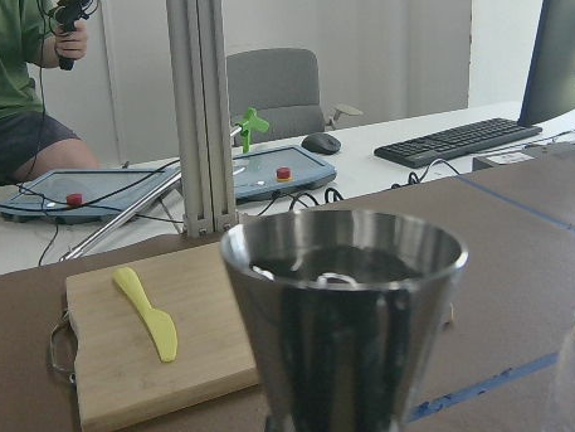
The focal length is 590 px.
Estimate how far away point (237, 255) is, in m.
0.208
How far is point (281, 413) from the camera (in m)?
0.195
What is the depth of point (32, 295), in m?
0.625
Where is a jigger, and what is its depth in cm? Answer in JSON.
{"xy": [334, 339], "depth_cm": 17.7}
